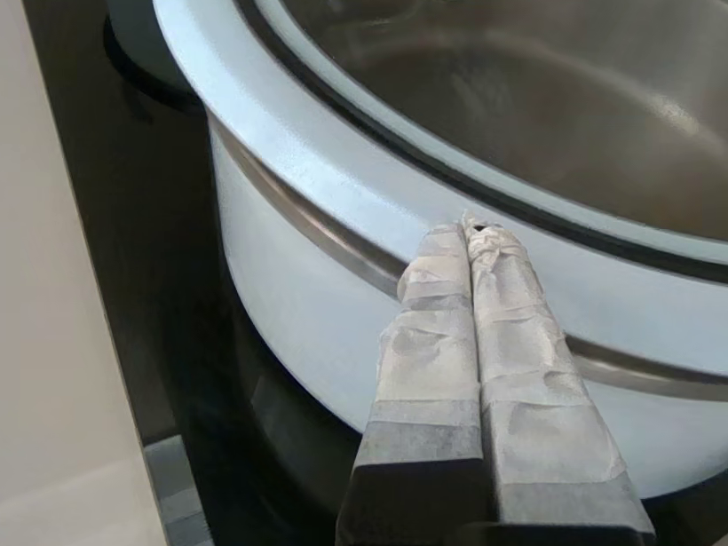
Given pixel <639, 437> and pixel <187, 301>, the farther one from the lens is pixel <187, 301>.
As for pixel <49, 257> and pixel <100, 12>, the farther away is pixel <100, 12>.
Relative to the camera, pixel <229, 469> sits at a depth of 22 centimeters.
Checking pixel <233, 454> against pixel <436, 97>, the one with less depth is pixel <233, 454>.
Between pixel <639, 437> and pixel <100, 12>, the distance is 44 centimeters.
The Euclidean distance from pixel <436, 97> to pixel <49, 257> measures 23 centimeters.
